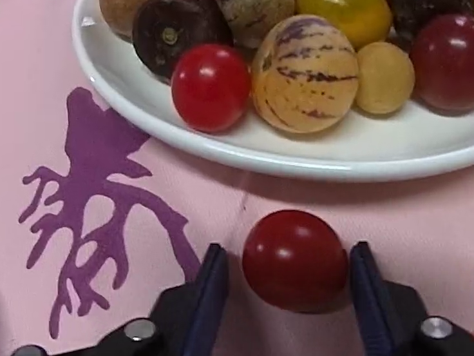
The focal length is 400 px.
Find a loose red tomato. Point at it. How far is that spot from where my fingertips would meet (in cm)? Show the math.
Where the fingertips would meet: pixel (293, 263), depth ≈ 12.9 cm
Loose red tomato: pixel (295, 259), depth ≈ 10.8 cm
Ahead = object depth - fingertip depth = 10.8 - 12.9 = -2.1 cm
Right of the fingertips ≈ 0.0 cm
Down from the fingertips ≈ -0.7 cm
Straight-line distance = √(ahead² + right² + down²) = √((-2.1)² + 0.0² + (-0.7)²) = 2.2 cm
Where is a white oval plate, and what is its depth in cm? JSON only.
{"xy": [360, 166], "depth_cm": 11.1}
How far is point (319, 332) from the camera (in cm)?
11.7
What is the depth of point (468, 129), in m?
0.148
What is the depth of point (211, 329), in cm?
9.4
